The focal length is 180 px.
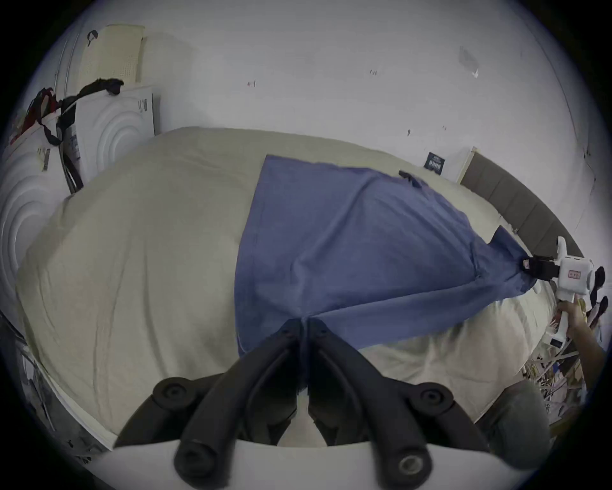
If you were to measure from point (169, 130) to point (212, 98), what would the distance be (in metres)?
0.37

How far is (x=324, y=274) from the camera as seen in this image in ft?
0.69

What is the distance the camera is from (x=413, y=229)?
12.15 inches

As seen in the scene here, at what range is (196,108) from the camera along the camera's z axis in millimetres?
731

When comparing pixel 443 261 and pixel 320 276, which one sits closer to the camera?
pixel 320 276

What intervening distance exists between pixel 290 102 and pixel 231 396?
3.635 feet

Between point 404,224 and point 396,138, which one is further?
point 396,138

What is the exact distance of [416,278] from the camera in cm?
23.0

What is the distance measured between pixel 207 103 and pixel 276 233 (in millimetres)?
1076

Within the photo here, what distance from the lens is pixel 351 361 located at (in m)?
0.06

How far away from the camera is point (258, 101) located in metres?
0.76

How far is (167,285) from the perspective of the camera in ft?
0.52

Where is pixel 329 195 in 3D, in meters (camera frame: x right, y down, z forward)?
(0.043, -0.096, 0.335)

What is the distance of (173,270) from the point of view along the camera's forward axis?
173 mm

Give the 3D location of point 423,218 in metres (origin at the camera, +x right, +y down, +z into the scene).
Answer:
(0.259, -0.061, 0.345)

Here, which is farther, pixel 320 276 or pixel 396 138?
pixel 396 138

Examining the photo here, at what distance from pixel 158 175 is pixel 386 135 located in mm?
1143

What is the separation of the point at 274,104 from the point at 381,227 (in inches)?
36.79

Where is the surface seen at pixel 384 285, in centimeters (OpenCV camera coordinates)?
(9.9, 5.0, 21.4)

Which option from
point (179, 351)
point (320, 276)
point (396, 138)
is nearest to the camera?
point (179, 351)

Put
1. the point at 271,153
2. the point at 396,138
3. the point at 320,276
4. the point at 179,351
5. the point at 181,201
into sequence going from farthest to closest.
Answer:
the point at 396,138 > the point at 271,153 > the point at 181,201 > the point at 320,276 > the point at 179,351

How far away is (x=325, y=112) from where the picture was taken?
823 millimetres
